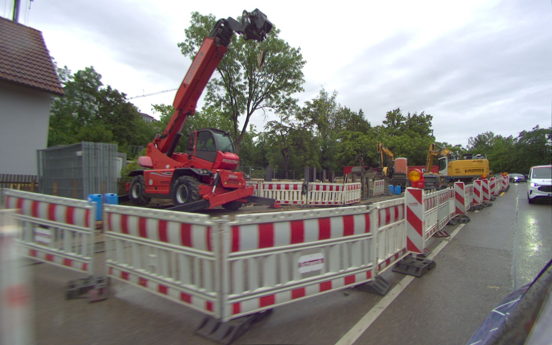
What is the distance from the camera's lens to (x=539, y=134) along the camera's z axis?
53.4m

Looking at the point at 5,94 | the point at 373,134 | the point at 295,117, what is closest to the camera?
the point at 5,94

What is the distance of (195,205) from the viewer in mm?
8483

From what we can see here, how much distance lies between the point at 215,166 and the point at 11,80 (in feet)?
24.6

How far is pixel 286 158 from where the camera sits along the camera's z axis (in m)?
33.6

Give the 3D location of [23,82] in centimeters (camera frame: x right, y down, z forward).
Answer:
(-880, -296, 1010)

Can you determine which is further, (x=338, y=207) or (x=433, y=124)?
(x=433, y=124)

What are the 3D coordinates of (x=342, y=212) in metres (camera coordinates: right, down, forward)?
(2.76, 1.65, 11.20)

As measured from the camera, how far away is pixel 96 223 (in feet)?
22.4

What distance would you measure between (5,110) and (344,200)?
13.9 meters

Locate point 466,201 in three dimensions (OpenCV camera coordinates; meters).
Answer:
(7.44, 1.18, 10.91)

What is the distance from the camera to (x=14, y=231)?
4.57m

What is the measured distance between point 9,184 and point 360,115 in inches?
1735

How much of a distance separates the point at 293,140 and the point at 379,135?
16834 millimetres

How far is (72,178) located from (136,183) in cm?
309

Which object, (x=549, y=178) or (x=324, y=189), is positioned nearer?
(x=324, y=189)

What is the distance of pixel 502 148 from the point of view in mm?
63563

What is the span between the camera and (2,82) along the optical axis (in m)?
10.1

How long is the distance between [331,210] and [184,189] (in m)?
6.90

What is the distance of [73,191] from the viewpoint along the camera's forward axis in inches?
320

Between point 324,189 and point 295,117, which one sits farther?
point 295,117

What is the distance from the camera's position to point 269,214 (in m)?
9.68

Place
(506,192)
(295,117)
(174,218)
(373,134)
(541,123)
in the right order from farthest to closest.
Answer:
(541,123) → (373,134) → (295,117) → (506,192) → (174,218)
